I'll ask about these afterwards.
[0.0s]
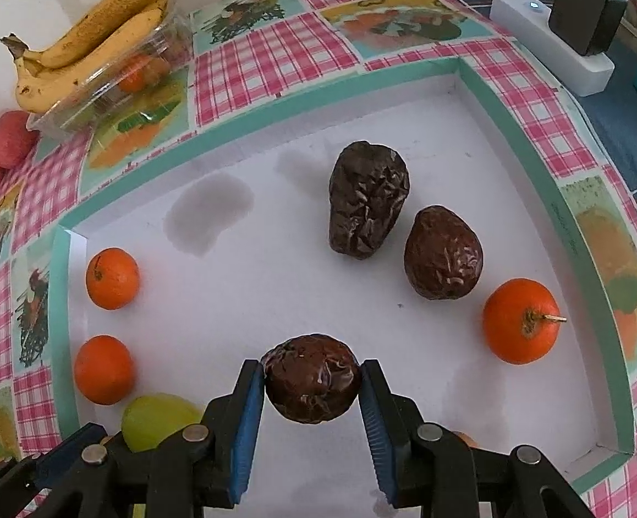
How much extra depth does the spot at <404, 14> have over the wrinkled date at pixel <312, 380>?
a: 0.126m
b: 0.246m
a
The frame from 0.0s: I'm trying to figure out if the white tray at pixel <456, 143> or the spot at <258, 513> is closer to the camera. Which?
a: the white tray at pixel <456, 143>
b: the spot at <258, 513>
b
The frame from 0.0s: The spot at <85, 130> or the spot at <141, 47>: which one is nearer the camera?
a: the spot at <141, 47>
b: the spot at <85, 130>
a
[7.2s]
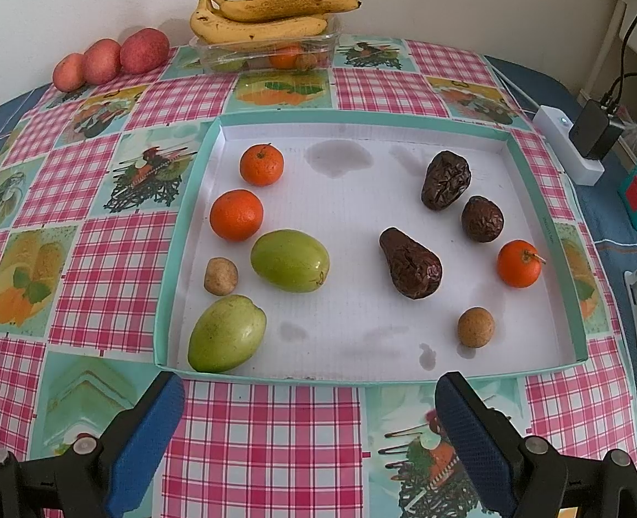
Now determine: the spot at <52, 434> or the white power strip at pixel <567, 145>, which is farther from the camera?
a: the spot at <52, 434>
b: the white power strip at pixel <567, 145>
b
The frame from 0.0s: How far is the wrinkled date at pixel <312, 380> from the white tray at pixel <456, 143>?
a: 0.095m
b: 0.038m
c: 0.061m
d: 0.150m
d
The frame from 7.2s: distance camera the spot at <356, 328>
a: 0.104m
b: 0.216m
b
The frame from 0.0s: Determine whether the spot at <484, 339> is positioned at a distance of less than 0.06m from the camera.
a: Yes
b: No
b
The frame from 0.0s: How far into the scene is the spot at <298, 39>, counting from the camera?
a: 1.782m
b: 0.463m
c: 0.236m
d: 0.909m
c
